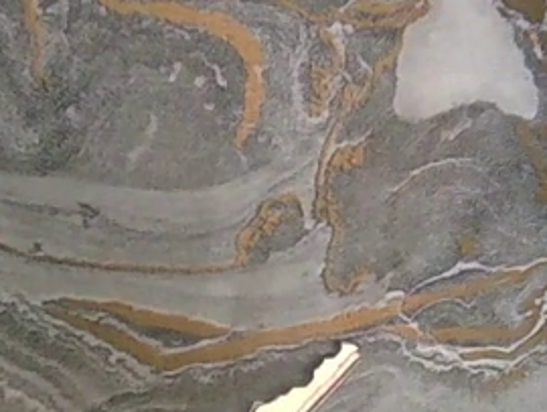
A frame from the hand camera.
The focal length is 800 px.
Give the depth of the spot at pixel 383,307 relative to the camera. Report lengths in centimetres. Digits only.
10.3

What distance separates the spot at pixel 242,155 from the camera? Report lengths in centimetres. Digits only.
9.6

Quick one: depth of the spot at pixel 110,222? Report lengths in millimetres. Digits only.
91

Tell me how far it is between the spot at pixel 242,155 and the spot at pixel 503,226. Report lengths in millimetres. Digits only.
38

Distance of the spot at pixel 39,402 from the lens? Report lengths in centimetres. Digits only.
8.9

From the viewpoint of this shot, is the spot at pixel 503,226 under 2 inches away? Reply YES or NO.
NO

